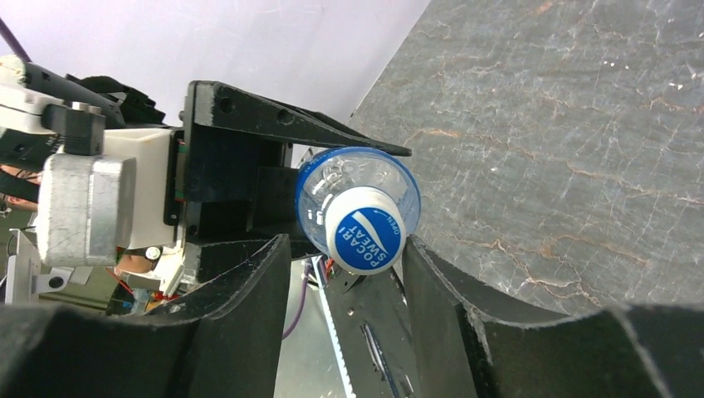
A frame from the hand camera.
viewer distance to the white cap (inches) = 5
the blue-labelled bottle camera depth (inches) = 5
